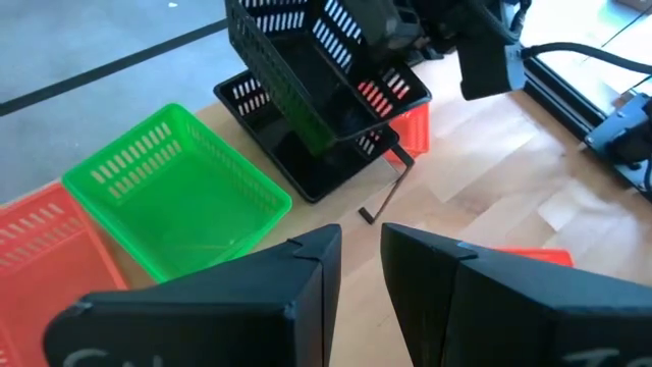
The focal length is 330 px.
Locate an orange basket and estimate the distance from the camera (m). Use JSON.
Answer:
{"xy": [42, 254], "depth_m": 0.304}

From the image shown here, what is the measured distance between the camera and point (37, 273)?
29.7cm

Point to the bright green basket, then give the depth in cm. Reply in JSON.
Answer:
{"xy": [174, 194], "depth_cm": 32.3}

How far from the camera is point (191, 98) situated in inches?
60.04

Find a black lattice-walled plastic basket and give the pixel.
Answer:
[295,66]

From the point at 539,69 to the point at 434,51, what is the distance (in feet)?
1.867

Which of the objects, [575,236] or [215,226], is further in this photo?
[575,236]

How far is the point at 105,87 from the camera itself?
58.79 inches

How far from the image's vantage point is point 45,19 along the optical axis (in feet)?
5.294

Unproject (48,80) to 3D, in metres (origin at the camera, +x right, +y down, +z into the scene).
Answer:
(-1.263, -0.482, 1.470)

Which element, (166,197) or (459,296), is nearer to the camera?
(459,296)

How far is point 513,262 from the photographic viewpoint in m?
0.062

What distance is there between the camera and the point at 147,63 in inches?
62.26

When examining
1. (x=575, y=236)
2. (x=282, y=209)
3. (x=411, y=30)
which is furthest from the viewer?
(x=575, y=236)

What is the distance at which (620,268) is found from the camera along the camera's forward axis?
0.518 metres

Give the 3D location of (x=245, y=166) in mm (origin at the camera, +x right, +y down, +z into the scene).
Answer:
(-75, -18, 295)

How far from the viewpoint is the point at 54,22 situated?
1615 mm

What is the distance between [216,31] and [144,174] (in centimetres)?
167.8

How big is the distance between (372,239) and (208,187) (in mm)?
258

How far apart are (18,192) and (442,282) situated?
167.6 centimetres
